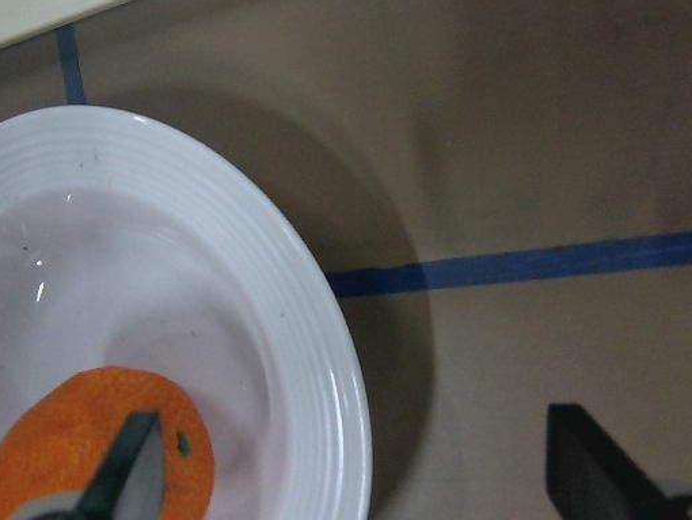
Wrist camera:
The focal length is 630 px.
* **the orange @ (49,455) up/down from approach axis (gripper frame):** 0.031 m down
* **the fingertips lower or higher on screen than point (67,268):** Lower
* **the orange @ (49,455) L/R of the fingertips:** Left
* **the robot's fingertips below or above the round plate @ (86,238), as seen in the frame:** Below
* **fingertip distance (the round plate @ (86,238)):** 0.143 m
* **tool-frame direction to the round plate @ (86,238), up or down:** Up
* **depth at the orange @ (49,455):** 0.203 m
